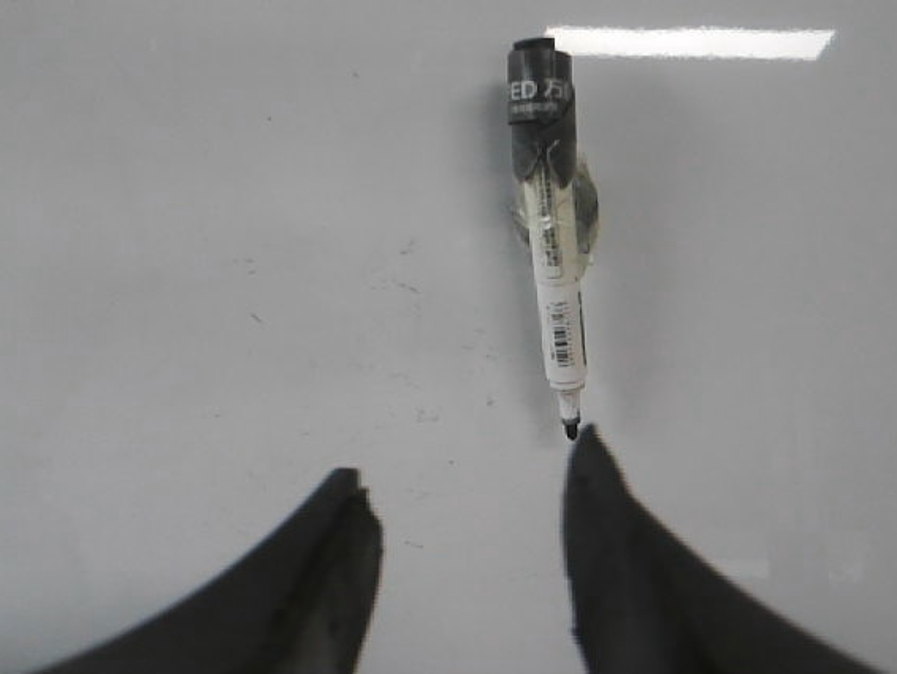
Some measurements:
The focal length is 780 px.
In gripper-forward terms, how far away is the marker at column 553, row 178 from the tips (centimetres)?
The marker at column 553, row 178: 14.6 cm.
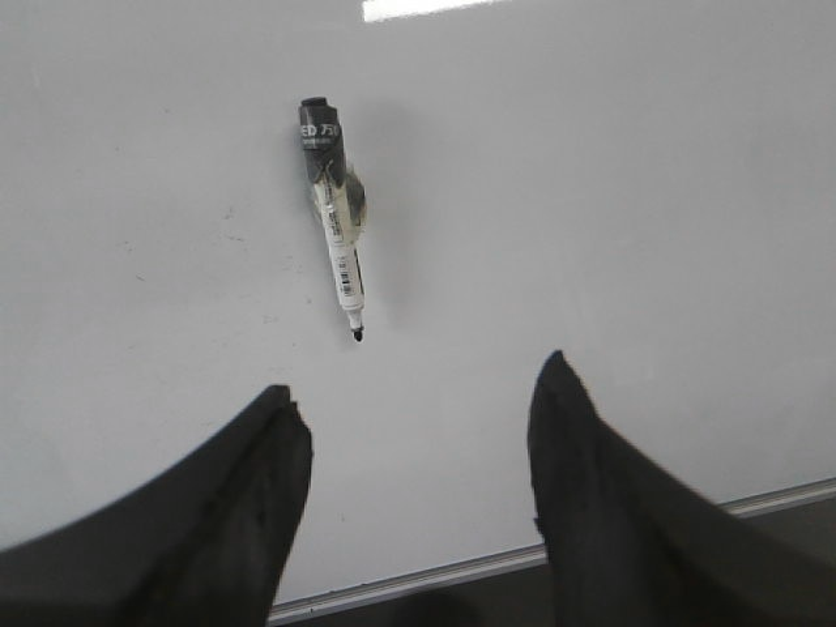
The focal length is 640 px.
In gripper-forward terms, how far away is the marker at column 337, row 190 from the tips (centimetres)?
The marker at column 337, row 190: 22.7 cm.
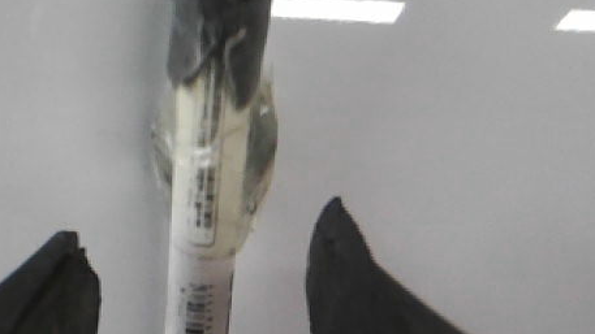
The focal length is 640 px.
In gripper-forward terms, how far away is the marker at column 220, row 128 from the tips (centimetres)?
The marker at column 220, row 128: 2.3 cm.
